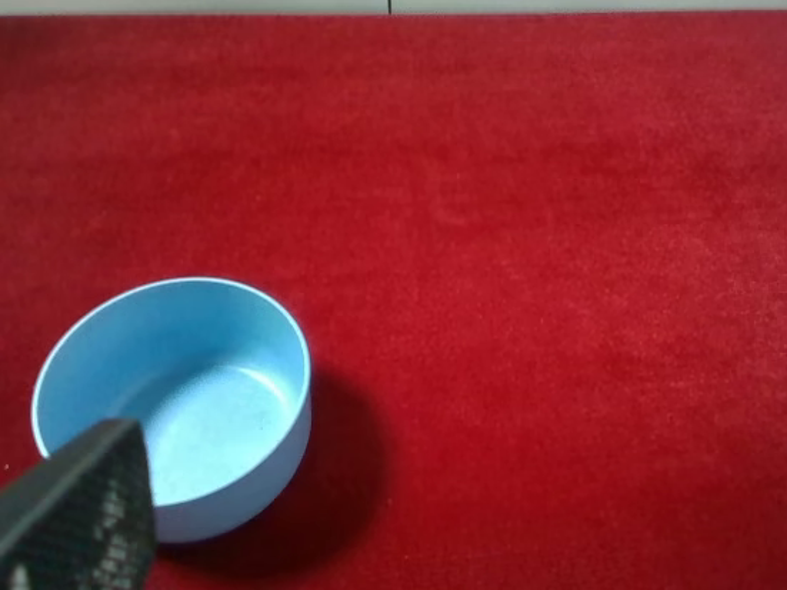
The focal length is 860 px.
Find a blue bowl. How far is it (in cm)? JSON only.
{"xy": [173, 397], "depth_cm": 42.5}
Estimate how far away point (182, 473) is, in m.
0.398
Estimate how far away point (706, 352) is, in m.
0.457
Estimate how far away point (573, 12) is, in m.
0.675
